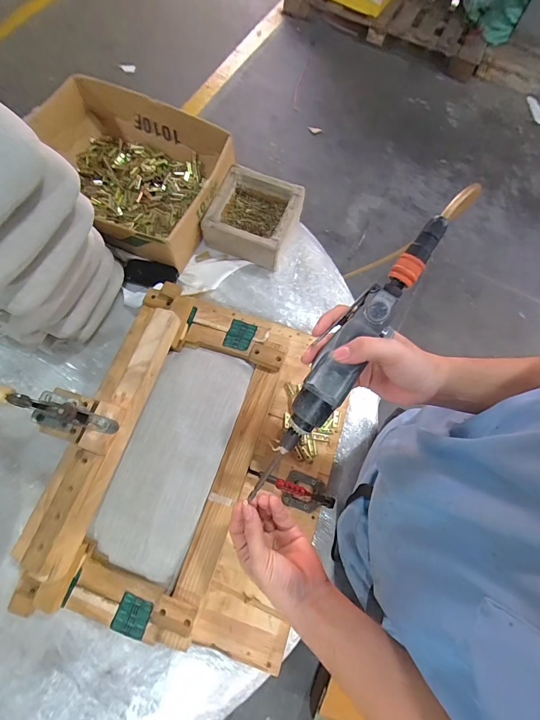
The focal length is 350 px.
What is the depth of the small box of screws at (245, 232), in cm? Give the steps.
Edge pixels: (212, 201), (291, 231)
Real size ≈ 17.8 cm
Size in pixels = √((291 - 212)² + (231 - 201)²) = 85 px
Depth = focal length × real size / size in pixels = 350 × 17.8 / 85 = 73.3 cm
